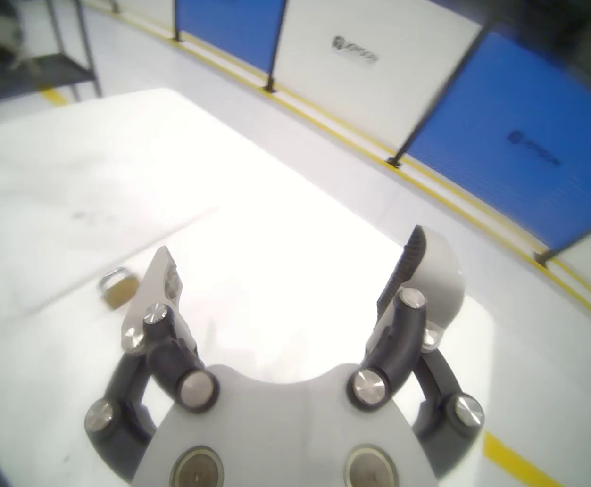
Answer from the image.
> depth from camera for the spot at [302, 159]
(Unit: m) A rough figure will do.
Roughly 1.67 m from the viewpoint.
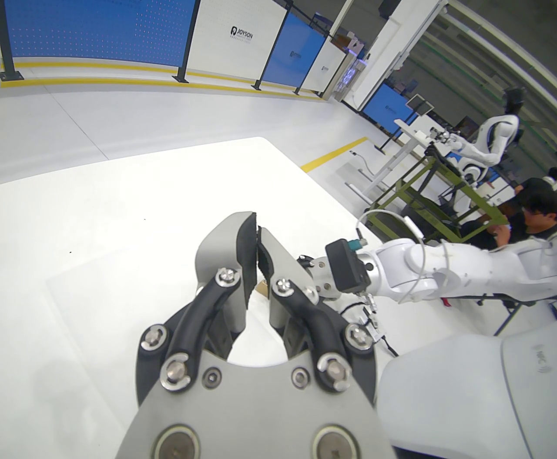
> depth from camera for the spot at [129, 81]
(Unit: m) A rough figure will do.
Roughly 1.69 m from the viewpoint.
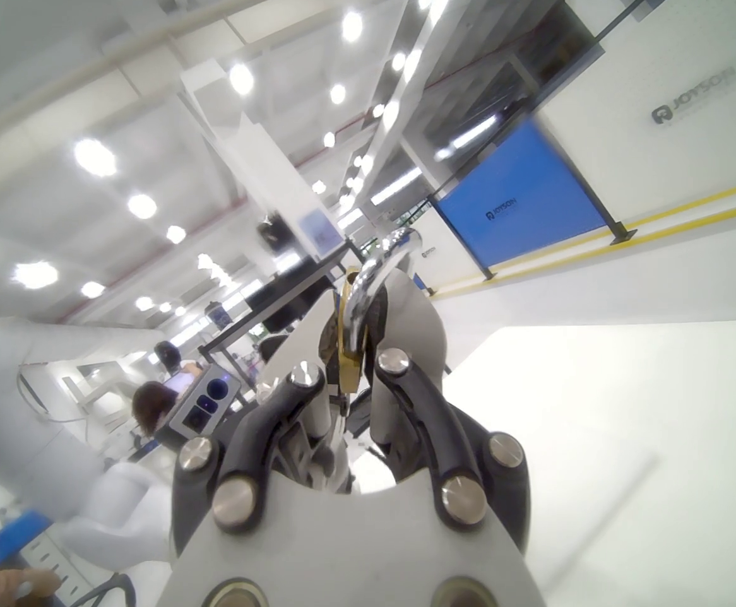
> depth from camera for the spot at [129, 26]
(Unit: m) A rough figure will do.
Roughly 2.01 m from the viewpoint.
